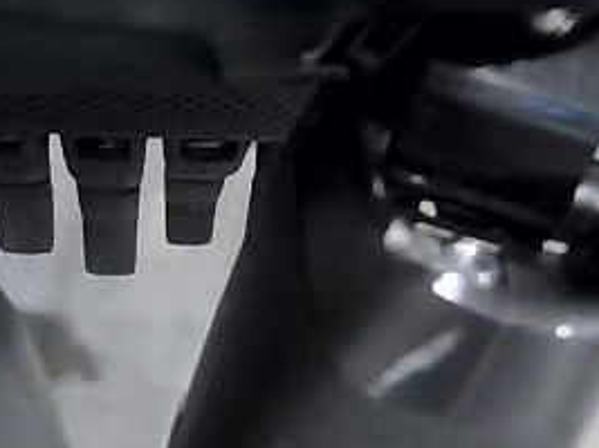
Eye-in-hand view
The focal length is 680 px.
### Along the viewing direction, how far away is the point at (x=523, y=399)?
I'd say 7.4 centimeters.

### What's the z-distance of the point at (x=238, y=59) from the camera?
Roughly 6.6 centimeters.

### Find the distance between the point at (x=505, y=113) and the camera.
Around 6.9 centimeters.

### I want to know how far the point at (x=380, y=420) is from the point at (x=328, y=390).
About 0.6 centimeters, straight-line.

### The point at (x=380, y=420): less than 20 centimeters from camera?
Yes.

